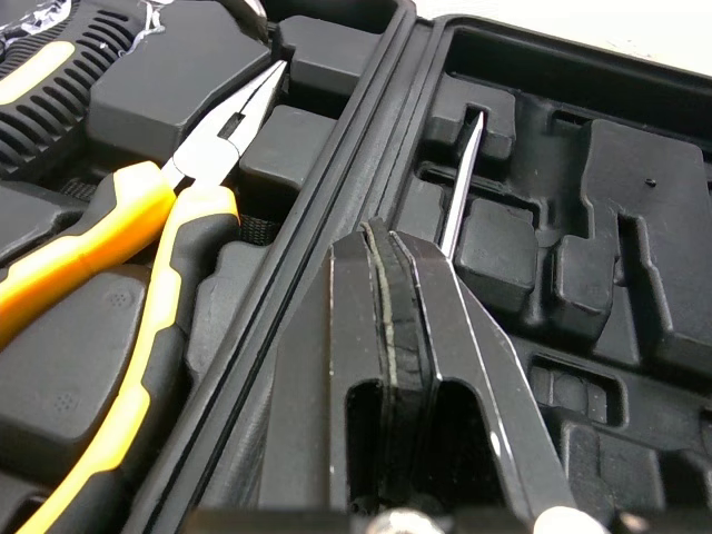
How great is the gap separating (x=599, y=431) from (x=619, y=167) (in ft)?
0.302

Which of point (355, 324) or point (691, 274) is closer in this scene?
point (355, 324)

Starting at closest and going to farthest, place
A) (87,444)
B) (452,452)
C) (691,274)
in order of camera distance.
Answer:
(452,452), (87,444), (691,274)

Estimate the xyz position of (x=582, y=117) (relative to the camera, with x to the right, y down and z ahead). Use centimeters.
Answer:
(9.3, -6.1, 17.9)

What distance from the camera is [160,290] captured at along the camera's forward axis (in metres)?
0.098

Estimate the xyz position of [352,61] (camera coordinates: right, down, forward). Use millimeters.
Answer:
(-2, -74, 158)

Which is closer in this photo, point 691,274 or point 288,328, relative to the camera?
point 288,328

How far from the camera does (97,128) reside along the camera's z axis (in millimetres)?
133

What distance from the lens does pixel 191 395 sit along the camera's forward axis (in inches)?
3.48

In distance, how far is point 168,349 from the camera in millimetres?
91

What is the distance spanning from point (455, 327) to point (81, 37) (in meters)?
0.161

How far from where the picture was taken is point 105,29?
150mm

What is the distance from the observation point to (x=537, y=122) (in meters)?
0.174

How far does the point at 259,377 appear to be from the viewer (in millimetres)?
90

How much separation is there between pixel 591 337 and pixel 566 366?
10 mm

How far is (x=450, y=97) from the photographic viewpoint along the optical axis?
0.523 feet

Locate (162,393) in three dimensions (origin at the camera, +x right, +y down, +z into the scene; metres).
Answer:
(-0.039, 0.025, 0.087)

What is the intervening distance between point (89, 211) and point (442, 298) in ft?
0.305

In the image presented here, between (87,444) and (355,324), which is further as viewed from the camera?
(87,444)

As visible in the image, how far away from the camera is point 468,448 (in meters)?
0.055

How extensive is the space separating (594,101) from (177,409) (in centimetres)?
18.9

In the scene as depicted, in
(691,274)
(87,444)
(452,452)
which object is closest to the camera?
(452,452)

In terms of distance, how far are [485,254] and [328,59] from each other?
0.092 metres
